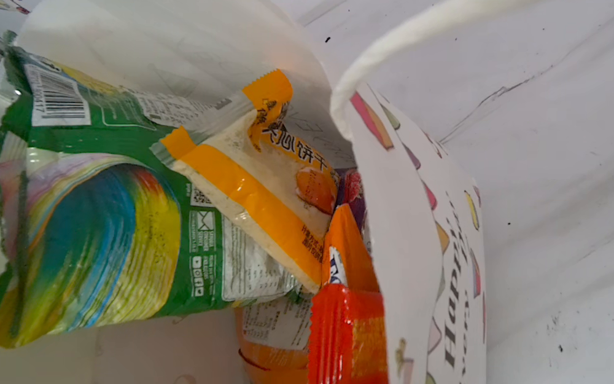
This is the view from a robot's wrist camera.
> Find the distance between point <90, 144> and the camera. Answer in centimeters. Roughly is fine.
19 centimeters
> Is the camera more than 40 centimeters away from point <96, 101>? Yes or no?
no
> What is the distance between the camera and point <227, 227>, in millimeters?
207 millimeters
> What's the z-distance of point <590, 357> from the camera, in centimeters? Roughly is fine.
27 centimeters
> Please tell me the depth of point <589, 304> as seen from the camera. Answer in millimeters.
278 millimeters
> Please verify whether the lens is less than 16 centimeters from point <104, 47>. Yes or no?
no
